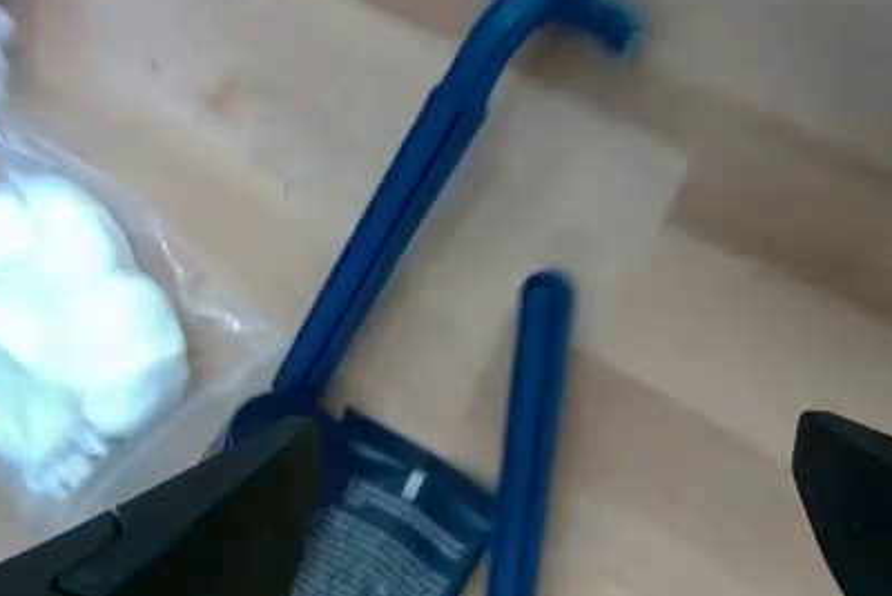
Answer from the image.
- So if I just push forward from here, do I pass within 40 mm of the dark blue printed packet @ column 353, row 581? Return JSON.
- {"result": false}
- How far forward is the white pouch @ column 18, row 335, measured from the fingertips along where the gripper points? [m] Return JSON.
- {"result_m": 0.072}
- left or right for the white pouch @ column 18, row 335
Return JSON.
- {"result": "left"}
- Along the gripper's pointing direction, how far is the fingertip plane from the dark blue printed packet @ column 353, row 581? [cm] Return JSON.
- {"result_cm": 4.3}
